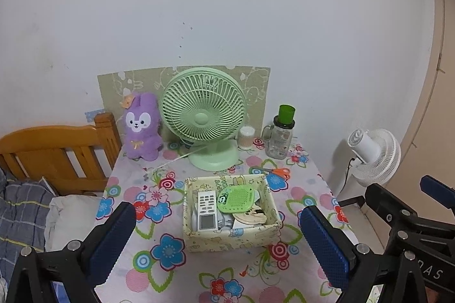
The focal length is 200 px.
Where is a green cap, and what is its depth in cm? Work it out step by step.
Location: (286, 114)
Opposite edges: (284, 124), (288, 104)
Span in the image = sqrt((288 - 284)**2 + (124 - 104)**2) = 20 px
Actual span ~ 6.3 cm
Depth = focal length * actual span / span in the image = 200 * 6.3 / 20 = 63.0 cm
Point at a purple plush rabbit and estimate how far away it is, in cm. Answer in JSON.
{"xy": [142, 128], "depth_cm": 59.9}
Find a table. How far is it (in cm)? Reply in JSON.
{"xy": [182, 291], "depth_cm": 32.6}
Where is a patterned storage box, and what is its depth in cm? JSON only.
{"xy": [231, 238], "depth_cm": 36.1}
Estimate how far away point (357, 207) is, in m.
1.300
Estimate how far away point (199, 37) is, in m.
0.538
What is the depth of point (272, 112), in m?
0.727
